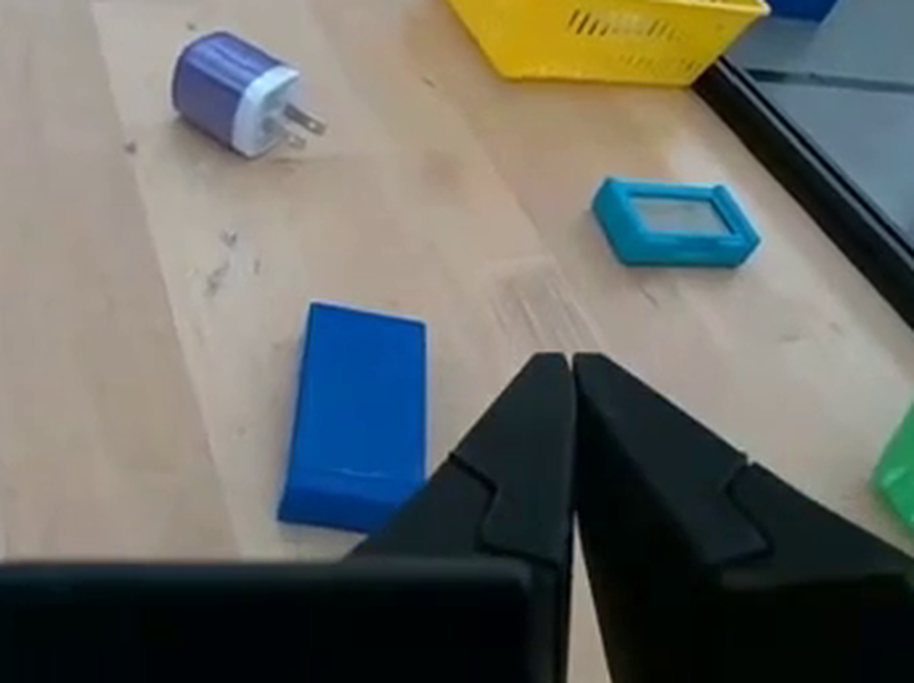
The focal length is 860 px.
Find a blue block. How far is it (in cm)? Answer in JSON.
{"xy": [358, 430], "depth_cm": 21.9}
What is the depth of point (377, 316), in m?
0.250
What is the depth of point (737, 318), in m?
0.336
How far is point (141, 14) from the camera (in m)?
0.345
